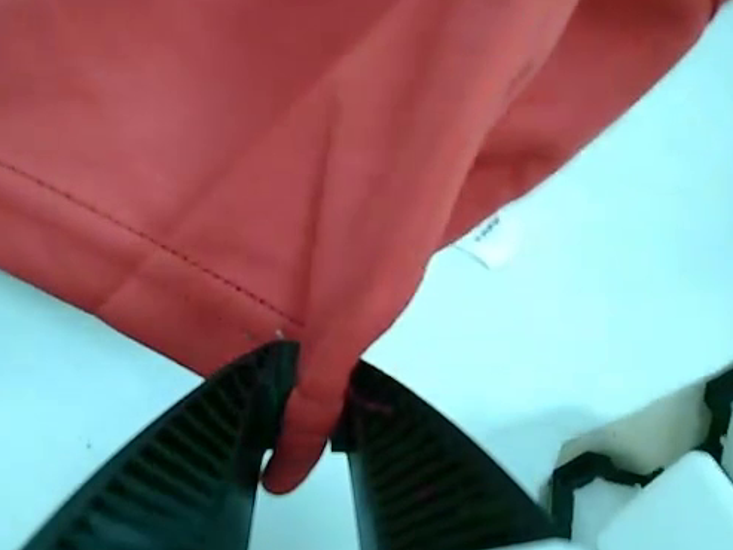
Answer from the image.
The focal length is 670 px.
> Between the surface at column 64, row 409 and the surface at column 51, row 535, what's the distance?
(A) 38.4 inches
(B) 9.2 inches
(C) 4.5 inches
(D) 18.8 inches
C
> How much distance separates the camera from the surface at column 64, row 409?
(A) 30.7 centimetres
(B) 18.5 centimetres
B
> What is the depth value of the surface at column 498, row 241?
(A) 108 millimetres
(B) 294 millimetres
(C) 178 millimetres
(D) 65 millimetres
C
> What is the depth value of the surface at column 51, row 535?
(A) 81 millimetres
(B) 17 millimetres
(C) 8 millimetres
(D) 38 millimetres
A
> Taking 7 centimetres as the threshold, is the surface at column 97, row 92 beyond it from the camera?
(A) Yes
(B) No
A
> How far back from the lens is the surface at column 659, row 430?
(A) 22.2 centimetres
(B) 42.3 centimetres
A
